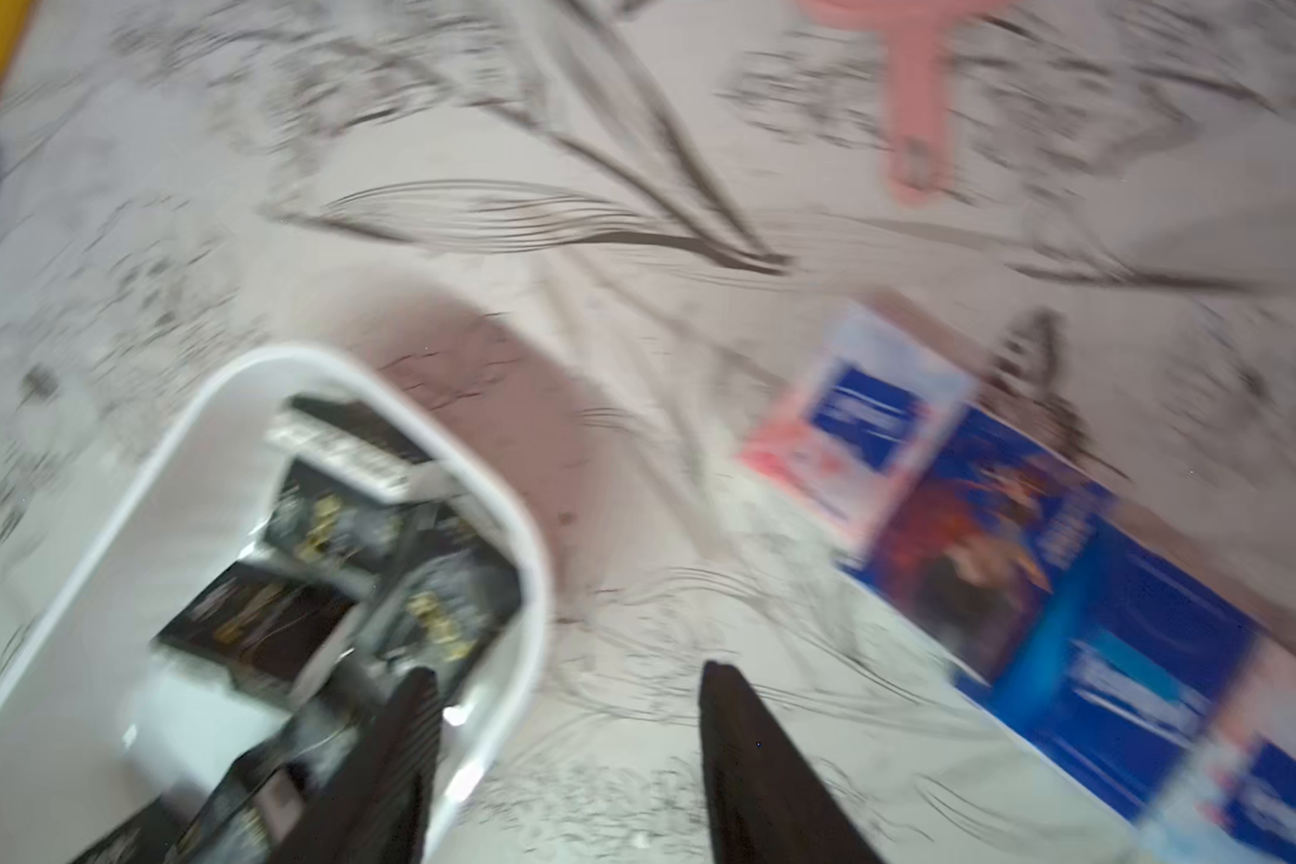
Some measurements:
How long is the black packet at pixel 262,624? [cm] ~6.2 cm
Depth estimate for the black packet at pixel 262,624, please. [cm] ~22.7 cm
